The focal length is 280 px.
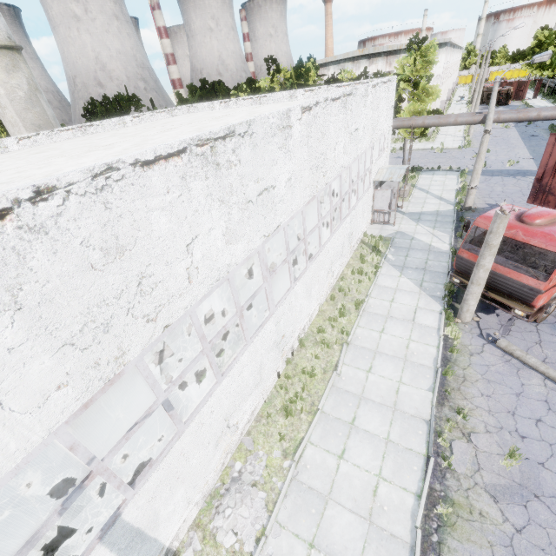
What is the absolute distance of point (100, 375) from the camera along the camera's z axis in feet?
13.4

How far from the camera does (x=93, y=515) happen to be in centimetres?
718

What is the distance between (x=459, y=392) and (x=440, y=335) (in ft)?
7.37

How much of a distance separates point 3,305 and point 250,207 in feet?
15.4

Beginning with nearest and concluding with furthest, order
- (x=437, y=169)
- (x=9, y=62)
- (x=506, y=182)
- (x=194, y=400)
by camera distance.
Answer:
(x=194, y=400) → (x=9, y=62) → (x=506, y=182) → (x=437, y=169)

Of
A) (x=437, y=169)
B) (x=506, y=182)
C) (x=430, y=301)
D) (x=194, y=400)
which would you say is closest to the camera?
(x=194, y=400)

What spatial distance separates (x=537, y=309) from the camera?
916cm

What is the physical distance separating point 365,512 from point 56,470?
879 centimetres

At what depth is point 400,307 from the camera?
12.0m

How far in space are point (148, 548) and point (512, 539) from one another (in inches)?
301

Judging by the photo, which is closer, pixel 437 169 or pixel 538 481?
pixel 538 481

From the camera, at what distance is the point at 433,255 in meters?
14.9

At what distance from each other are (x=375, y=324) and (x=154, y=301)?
921 cm

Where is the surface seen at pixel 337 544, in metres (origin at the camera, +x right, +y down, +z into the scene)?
(1.33, 5.94, 6.20)

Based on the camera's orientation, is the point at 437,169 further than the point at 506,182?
Yes

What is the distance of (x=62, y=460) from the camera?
8.44 m

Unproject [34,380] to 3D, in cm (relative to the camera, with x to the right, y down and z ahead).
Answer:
(-296, 124, 338)

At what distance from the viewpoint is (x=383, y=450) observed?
7.63m

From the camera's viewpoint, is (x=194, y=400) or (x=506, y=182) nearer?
(x=194, y=400)

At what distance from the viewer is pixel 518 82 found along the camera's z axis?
52.1m

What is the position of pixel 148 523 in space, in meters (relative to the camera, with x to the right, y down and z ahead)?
(-2.59, 4.89, 5.54)

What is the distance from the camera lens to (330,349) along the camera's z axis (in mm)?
10664

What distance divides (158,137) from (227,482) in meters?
13.0
